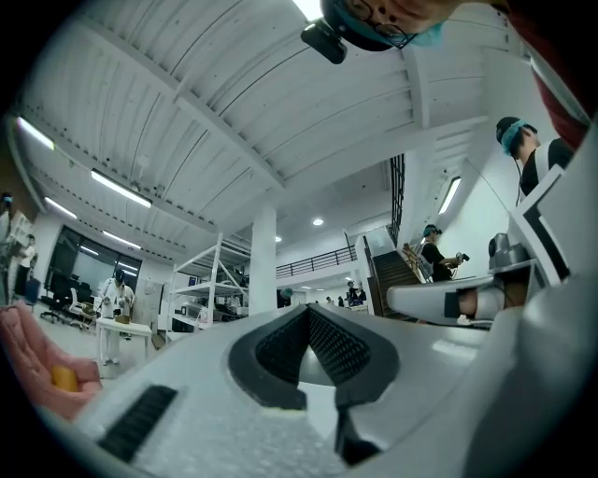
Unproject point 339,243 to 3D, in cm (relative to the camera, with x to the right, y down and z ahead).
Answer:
(210.8, 28.2, 846.1)

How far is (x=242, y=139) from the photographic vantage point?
1391 millimetres

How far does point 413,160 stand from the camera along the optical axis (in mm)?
1792

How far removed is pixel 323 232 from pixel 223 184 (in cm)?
768.8

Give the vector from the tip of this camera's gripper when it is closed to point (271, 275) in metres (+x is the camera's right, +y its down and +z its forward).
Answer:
(-0.432, 0.417, 1.603)

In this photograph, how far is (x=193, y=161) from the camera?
151.6 cm

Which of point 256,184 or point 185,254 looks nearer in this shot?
point 256,184

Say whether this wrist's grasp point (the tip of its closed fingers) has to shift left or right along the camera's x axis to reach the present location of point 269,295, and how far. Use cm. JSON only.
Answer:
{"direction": "left", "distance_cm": 43.0}

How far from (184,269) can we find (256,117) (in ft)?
9.209

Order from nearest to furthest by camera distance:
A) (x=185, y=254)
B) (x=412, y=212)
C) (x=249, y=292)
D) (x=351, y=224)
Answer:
(x=249, y=292)
(x=412, y=212)
(x=185, y=254)
(x=351, y=224)

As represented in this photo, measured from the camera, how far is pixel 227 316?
1.613 metres

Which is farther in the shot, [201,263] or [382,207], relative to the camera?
[382,207]

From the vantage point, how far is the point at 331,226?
8842mm

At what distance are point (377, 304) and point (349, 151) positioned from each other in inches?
109.64

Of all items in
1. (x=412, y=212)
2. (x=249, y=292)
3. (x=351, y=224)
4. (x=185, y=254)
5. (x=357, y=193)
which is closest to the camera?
(x=249, y=292)

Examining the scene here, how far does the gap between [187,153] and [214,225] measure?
177.1cm

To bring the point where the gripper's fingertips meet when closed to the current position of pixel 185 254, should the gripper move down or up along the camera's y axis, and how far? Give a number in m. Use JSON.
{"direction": "down", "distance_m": 0.457}

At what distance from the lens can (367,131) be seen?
1.417 meters

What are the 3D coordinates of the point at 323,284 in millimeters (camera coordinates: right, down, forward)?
(1180, 2909, 8654)

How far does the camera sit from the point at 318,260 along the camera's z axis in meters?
8.465

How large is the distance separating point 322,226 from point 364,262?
18.906 feet

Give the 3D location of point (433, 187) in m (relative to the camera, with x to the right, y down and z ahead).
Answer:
(2.594, -1.048, 2.178)

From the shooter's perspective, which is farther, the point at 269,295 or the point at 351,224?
the point at 351,224

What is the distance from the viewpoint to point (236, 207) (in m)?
2.498

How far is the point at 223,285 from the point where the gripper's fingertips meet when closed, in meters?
1.636

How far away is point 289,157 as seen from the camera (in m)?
1.732

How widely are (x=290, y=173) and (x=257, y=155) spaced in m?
0.545
